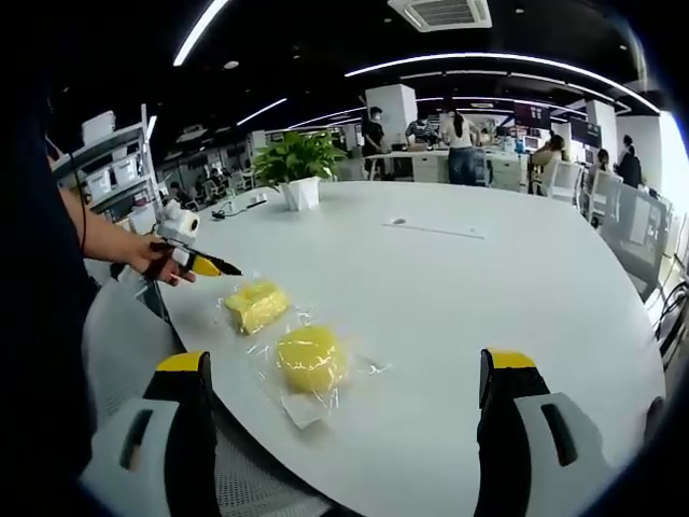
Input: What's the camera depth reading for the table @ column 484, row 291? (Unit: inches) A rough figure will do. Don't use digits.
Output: thirteen inches
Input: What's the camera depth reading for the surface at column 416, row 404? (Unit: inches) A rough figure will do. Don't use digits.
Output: seven inches
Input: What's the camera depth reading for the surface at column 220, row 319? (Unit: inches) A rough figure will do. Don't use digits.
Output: fourteen inches
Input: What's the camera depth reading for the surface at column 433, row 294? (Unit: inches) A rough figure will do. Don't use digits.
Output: fourteen inches
